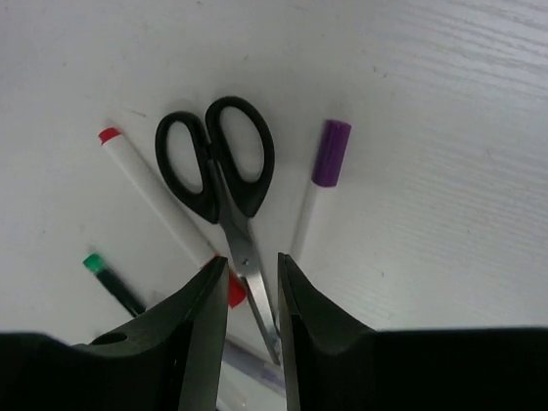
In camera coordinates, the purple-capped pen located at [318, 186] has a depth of 19 centimeters.
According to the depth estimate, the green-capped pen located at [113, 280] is 24 centimeters from the camera.
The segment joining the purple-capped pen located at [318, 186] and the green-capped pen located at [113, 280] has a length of 15 centimeters.
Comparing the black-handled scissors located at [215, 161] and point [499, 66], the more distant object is the black-handled scissors located at [215, 161].
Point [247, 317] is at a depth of 23 centimeters.
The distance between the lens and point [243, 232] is 21 centimeters.
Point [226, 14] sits 18 centimeters from the camera.
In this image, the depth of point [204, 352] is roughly 9 centimeters.
